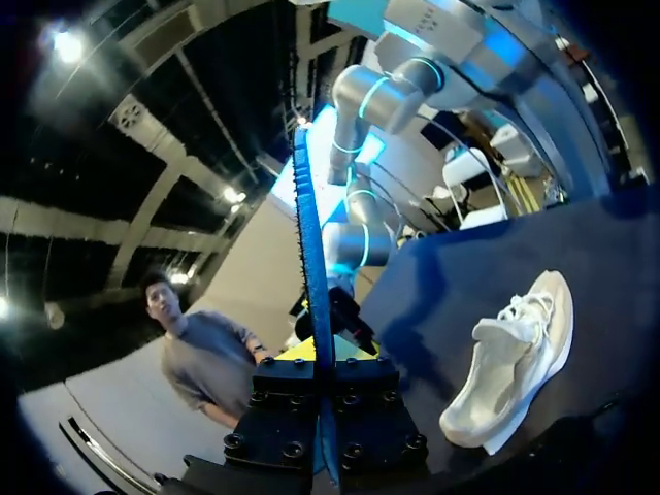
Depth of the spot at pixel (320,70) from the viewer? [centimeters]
Depth: 404.2 centimeters.

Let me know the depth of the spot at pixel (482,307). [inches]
Depth: 14.6 inches.

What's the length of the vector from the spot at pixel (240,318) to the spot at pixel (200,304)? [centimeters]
Around 56.5 centimeters.

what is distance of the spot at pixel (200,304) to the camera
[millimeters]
That's 2382 millimeters.

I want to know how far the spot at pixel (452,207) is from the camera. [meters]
The spot at pixel (452,207) sits about 1.833 meters away.

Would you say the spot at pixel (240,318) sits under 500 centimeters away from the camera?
Yes.

